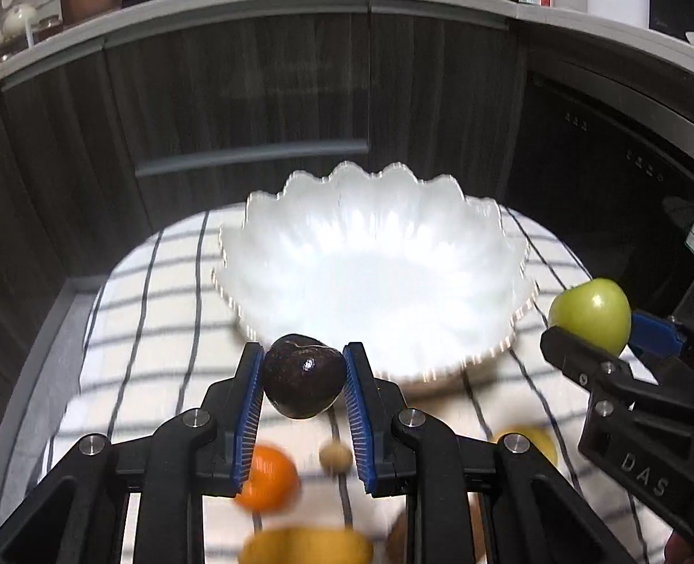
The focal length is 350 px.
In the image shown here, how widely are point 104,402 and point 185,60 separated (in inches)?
27.18

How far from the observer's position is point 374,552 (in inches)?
6.92

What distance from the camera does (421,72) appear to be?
0.69 meters

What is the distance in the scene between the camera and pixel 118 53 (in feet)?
1.72

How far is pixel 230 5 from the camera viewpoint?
520 millimetres

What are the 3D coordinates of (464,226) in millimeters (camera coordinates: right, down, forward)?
(130, -58, 367)

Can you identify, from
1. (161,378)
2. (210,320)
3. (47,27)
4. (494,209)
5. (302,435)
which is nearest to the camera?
(302,435)

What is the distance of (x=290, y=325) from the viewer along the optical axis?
0.31 meters

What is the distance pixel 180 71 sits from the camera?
0.60 meters

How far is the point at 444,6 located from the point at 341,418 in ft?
2.67

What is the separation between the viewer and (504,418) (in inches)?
9.82

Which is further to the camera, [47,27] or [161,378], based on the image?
[47,27]

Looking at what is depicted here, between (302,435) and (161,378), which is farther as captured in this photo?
(161,378)

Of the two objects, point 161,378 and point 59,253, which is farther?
point 59,253

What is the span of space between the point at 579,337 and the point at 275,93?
0.75 metres

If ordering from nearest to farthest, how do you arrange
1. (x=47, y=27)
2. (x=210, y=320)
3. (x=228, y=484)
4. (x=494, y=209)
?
(x=228, y=484) < (x=210, y=320) < (x=494, y=209) < (x=47, y=27)

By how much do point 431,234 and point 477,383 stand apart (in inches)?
7.13

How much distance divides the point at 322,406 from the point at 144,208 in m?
0.90

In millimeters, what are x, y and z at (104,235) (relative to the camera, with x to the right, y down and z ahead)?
(-693, -128, 830)

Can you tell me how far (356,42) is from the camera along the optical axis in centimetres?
62.7

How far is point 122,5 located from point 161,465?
3.649 ft

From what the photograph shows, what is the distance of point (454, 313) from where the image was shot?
32.1 centimetres

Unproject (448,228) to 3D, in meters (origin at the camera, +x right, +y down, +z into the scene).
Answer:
(0.115, -0.058, 0.379)
